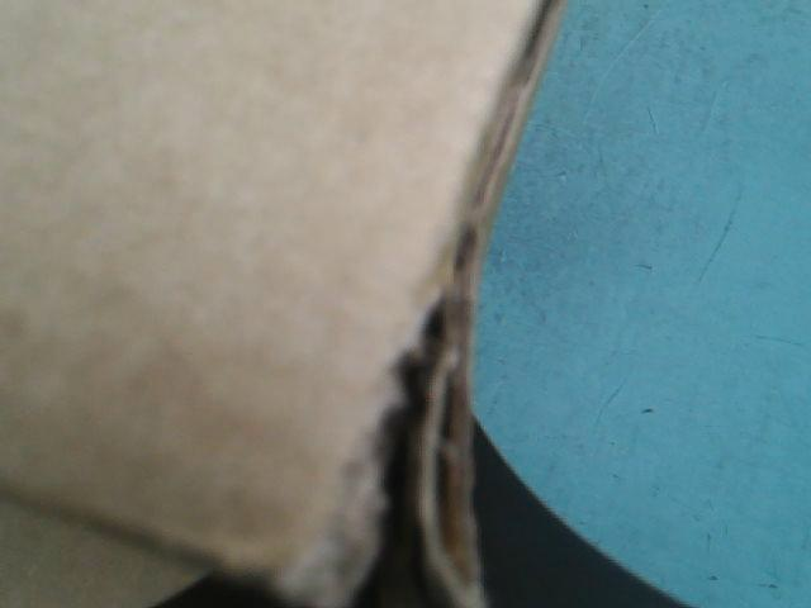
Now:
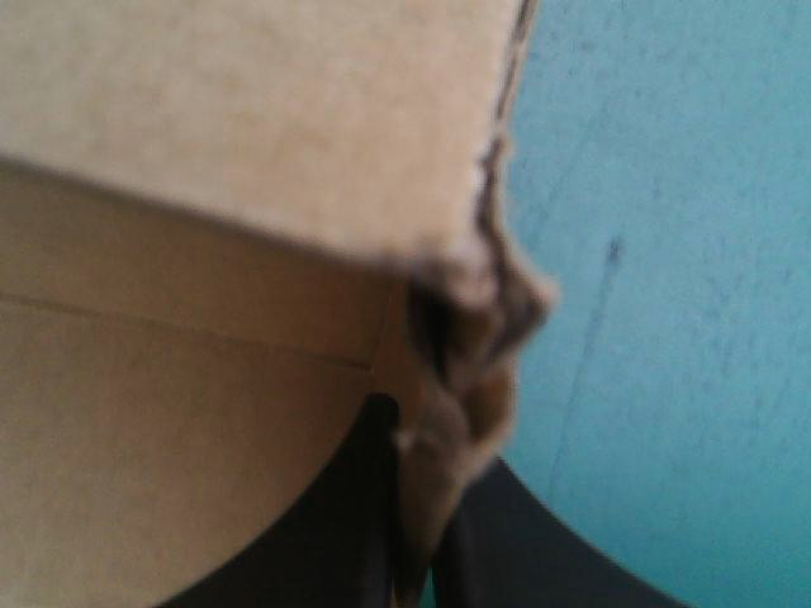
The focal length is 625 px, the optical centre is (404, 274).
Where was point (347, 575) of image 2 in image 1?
on the gripper
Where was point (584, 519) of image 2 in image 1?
out of view
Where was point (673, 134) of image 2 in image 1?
out of view
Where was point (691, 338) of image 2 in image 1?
out of view
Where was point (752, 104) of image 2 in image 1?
out of view
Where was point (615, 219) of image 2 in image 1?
out of view
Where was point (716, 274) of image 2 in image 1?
out of view
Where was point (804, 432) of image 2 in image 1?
out of view
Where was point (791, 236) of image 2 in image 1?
out of view
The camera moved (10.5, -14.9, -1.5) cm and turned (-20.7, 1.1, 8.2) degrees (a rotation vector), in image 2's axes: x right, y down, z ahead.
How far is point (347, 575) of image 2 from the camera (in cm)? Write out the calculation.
Same point in image 1: it moves with the camera, so can't triangulate
Depth: about 6.4 cm
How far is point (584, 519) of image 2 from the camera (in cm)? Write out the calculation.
Same point in image 1: out of view, so can't triangulate
Depth: about 25.1 cm
